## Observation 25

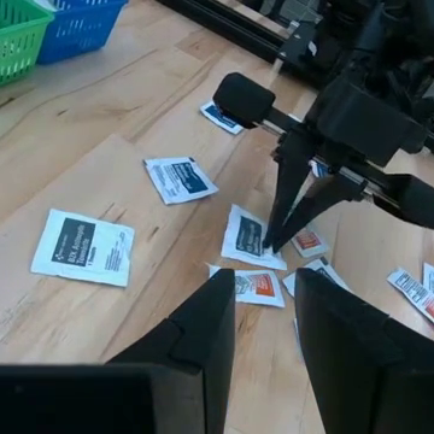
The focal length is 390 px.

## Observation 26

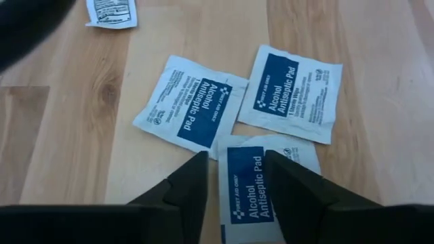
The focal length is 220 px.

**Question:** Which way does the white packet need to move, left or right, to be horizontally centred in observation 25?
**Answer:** right

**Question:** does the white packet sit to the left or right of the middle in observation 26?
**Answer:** right

